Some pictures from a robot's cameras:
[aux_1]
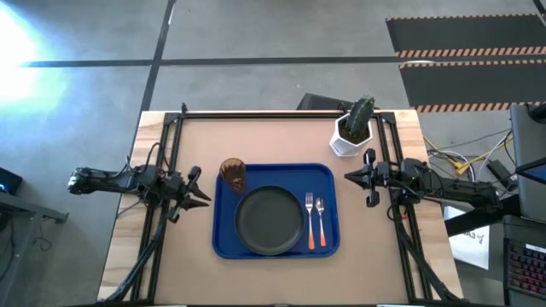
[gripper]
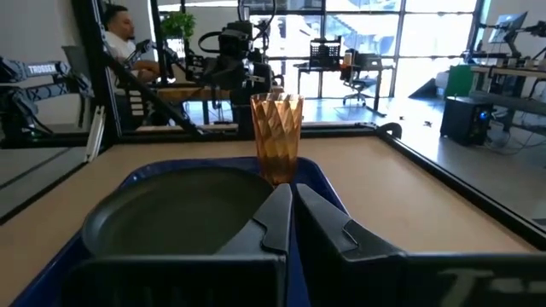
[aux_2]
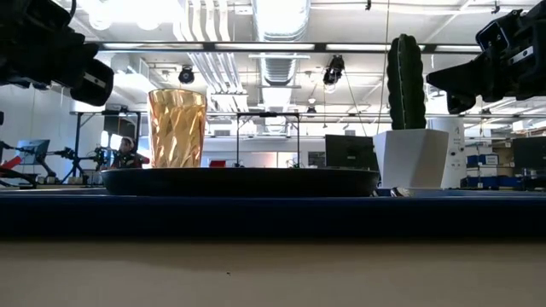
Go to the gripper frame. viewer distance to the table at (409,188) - 0.5 metres
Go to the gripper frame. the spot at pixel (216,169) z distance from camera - 0.5 metres
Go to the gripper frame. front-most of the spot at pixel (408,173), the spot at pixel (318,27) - the spot at pixel (408,173)
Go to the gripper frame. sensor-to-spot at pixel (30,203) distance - 0.5 metres
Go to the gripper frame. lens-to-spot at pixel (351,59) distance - 4.6 metres
